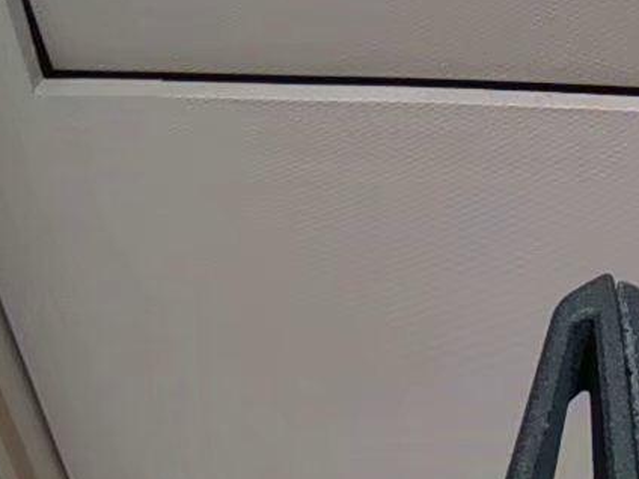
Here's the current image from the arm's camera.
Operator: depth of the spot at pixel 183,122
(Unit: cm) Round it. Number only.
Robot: 50
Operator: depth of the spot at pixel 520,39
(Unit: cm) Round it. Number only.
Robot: 47
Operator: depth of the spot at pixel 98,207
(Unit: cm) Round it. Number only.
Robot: 54
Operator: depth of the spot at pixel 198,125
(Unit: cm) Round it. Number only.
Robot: 50
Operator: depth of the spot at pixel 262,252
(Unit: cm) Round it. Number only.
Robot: 54
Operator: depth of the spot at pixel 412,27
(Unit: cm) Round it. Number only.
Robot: 48
